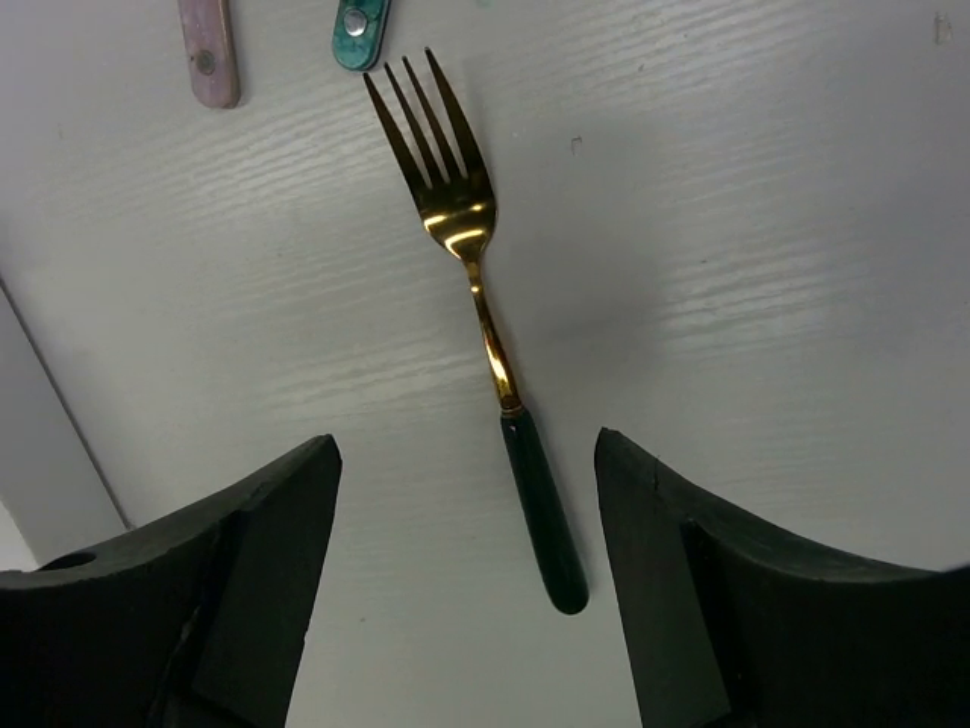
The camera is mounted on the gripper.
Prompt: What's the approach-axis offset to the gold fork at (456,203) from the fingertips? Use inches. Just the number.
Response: 3

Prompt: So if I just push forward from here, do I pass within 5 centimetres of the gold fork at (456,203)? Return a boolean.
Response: true

